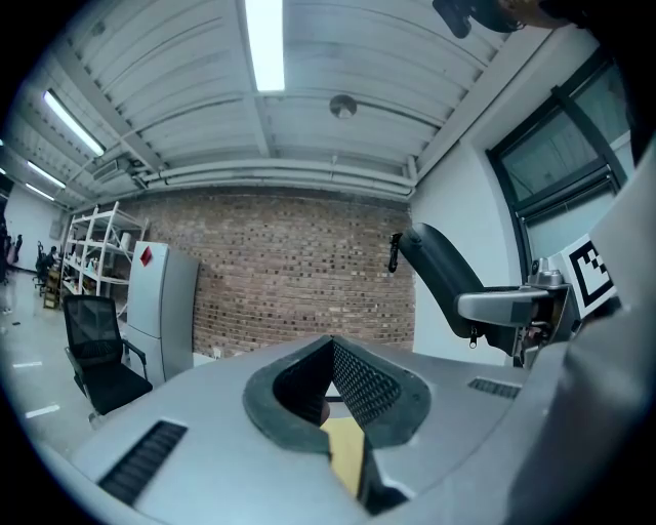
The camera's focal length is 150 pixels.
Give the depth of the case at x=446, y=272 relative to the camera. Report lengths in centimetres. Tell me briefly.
Relative to the camera, the case at x=446, y=272 sits at a depth of 14.8 centimetres.

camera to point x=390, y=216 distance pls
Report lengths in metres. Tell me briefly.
Measured from the camera, point x=390, y=216 is 1.916 metres away.

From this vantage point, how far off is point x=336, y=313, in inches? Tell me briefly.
In this image, the depth of point x=336, y=313 is roughly 63.4 inches.

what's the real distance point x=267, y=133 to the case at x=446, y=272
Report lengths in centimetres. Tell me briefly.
Measured point to point, point x=267, y=133 and the case at x=446, y=272 are 189.3 centimetres apart.

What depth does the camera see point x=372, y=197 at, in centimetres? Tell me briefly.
The z-distance from the camera to point x=372, y=197 is 194.4 centimetres.

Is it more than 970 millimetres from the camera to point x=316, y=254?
Yep.

